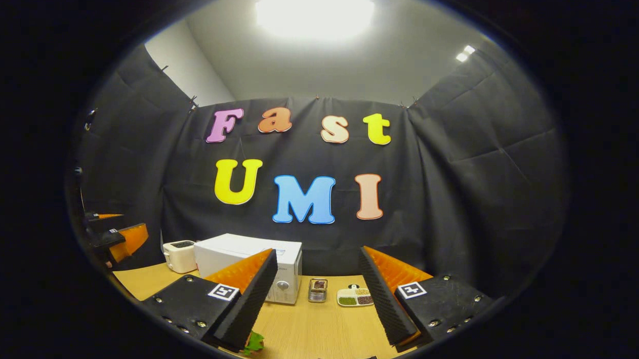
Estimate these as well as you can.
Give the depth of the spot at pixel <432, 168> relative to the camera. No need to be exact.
about 0.87 metres
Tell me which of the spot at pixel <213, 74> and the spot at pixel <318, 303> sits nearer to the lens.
the spot at pixel <318, 303>
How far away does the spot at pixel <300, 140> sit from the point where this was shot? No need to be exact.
about 1.02 metres
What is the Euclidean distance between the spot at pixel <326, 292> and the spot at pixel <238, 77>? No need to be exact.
about 3.06 metres
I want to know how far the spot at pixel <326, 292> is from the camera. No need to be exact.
about 0.50 metres
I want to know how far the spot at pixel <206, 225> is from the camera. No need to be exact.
about 0.82 metres
